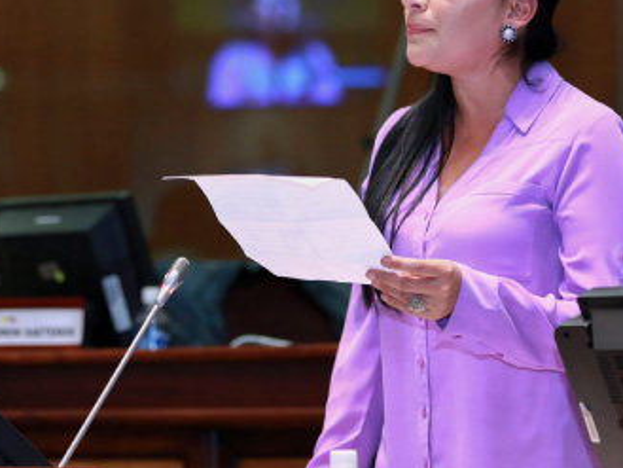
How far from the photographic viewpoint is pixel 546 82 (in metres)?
4.15

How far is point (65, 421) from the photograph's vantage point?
6397 mm

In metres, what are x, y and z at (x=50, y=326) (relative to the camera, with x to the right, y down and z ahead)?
(-0.56, 0.20, 6.98)

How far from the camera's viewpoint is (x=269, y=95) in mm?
11893

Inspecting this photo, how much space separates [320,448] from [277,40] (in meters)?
7.76

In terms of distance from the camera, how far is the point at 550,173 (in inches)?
154

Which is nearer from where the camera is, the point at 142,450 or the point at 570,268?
the point at 570,268

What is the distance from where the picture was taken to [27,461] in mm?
4088

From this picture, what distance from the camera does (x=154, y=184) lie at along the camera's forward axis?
11.9 m

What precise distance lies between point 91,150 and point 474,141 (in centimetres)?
790

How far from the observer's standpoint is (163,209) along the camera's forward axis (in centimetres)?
1190

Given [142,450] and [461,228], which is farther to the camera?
[142,450]

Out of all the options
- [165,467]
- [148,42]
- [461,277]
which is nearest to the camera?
[461,277]

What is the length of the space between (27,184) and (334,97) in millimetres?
1220

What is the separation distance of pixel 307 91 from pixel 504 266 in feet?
26.0

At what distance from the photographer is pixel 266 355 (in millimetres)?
6229

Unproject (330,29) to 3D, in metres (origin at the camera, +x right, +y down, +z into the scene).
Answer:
(0.07, -0.74, 11.79)

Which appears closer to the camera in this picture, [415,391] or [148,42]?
[415,391]

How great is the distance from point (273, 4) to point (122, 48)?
24.1 inches

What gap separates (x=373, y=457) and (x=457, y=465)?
355 mm

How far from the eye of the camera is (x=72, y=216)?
7.38 meters

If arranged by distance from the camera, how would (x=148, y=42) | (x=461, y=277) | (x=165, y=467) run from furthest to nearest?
(x=148, y=42), (x=165, y=467), (x=461, y=277)

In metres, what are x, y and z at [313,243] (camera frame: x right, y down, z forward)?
(0.00, 0.01, 3.53)
